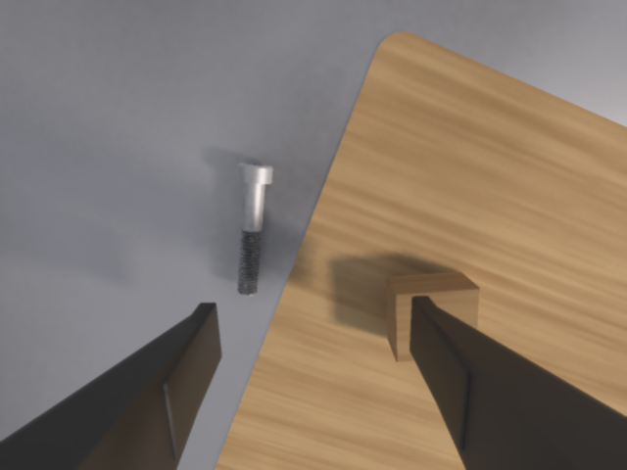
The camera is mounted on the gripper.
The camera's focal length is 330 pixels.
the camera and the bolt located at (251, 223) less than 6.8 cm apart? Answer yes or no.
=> No
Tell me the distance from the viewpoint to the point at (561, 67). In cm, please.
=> 11.5 cm
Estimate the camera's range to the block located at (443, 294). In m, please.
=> 0.119 m
